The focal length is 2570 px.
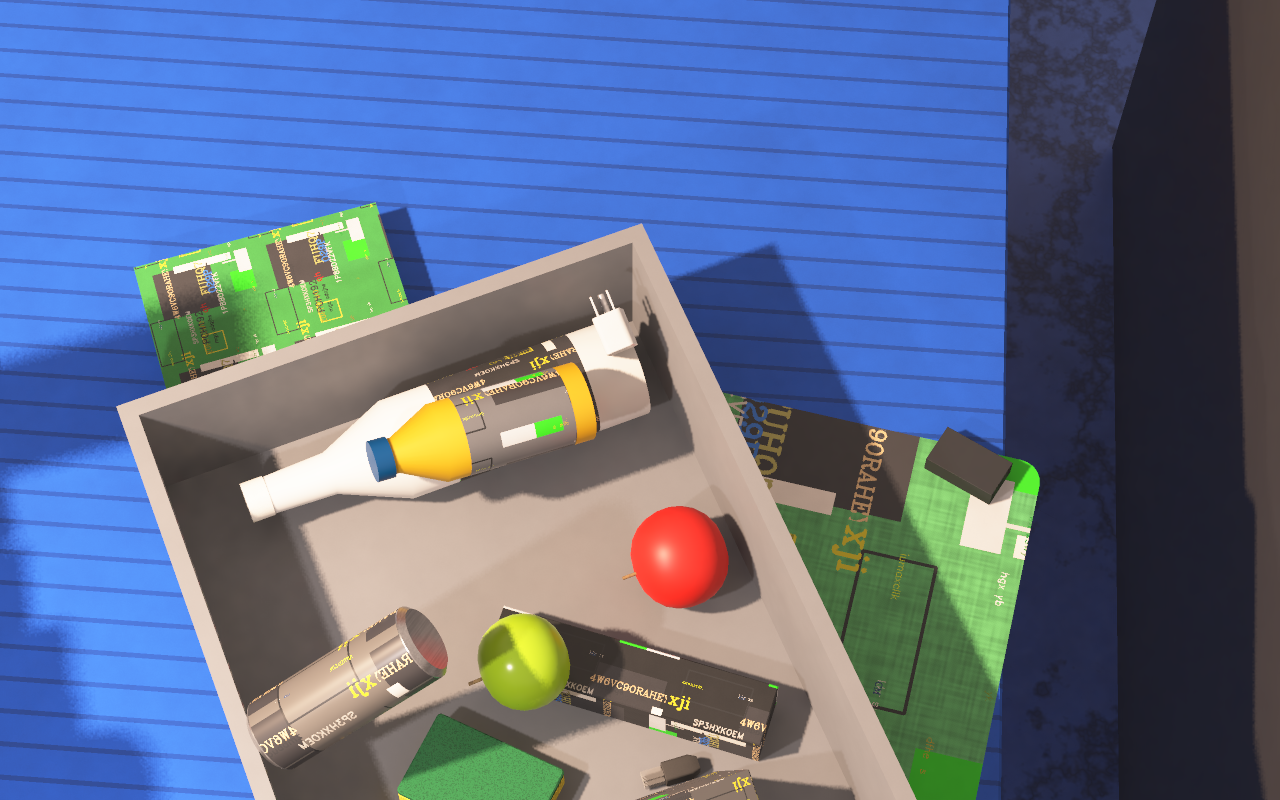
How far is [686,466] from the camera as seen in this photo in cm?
191.9

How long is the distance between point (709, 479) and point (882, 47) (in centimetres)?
42.4

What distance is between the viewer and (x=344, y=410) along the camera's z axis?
1.918 metres

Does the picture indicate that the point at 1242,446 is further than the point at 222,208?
Yes

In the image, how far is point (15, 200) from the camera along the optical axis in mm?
2029

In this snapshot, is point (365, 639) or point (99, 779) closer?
point (365, 639)

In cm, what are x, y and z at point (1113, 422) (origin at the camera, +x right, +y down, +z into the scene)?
(54.5, 2.6, 295.7)

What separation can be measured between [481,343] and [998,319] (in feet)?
1.315

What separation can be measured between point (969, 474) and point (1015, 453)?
1054 millimetres

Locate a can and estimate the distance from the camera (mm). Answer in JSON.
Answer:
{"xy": [347, 688], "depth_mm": 1667}

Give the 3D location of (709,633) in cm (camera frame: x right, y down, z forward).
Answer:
(5.0, 16.9, 185.7)

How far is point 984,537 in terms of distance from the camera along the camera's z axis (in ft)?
6.219

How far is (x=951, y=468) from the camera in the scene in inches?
74.92

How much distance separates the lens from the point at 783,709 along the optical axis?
1830 mm

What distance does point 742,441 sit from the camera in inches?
70.78

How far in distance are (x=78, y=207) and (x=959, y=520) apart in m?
0.731

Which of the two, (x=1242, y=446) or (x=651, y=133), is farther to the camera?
(x=1242, y=446)

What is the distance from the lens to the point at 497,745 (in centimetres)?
179.2

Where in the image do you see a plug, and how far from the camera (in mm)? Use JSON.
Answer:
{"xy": [671, 772], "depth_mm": 1793}
